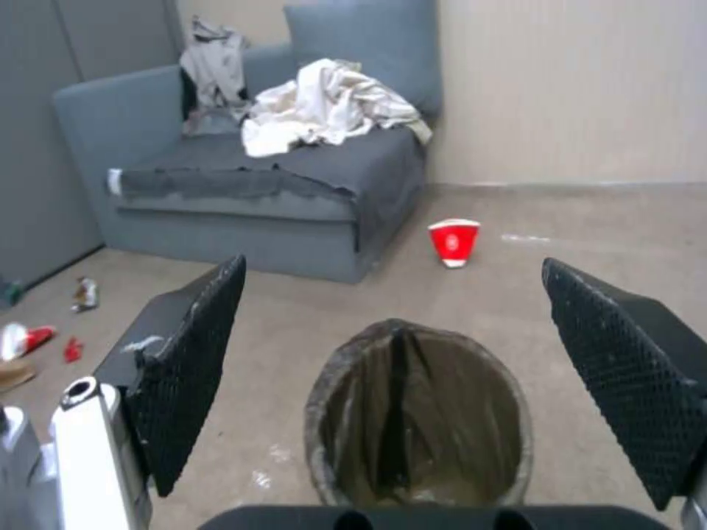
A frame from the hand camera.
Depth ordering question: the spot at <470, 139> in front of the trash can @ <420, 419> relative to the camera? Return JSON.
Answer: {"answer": false}
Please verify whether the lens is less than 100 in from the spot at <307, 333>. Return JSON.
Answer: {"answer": true}
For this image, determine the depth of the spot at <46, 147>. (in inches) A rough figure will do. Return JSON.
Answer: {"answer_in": 60}
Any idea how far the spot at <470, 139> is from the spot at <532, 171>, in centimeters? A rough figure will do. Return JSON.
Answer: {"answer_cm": 28}
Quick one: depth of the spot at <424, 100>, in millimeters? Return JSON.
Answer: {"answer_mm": 1477}
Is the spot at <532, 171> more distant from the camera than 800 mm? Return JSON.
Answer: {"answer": true}
